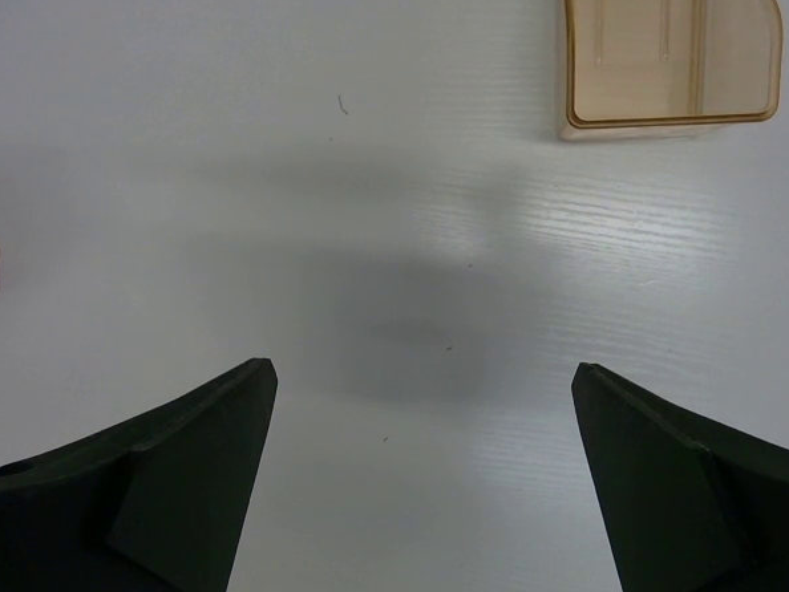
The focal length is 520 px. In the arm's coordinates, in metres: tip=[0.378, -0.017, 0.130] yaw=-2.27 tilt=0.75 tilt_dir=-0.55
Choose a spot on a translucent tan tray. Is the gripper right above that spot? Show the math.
Translucent tan tray: at (666, 56)
Going straight down, the gripper lands at: (458, 310)
Gap right in the image ≈ 0.104 m
Gap up in the image ≈ 0.130 m
Image right, in the arm's axes = (cos(yaw), sin(yaw)) = (cos(-2.27), sin(-2.27)) = (-0.644, -0.765)
Image up, in the arm's axes = (-sin(yaw), cos(yaw)) = (0.765, -0.644)
Move = gap right × image right + gap up × image up = 0.104 × (-0.644, -0.765) + 0.130 × (0.765, -0.644) = (0.032, -0.163) m
Goal = tip + move = (0.378, -0.017) + (0.032, -0.163) = (0.410, -0.180) m
Length of the move = √(0.032² + (-0.163)²) = 0.166 m
Lined up (within 0.02 m)? 0.166 ≥ 0.02, so no
